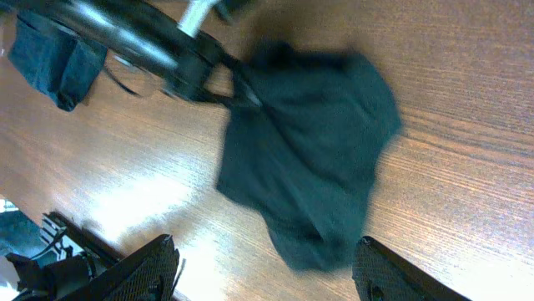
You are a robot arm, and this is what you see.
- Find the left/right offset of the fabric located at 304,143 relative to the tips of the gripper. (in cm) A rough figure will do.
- right: 4 cm
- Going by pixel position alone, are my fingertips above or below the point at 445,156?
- below
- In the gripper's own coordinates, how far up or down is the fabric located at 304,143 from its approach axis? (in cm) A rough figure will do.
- down: 5 cm
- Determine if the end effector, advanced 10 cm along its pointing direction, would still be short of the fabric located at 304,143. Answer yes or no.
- yes
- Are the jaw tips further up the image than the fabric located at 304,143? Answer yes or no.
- no
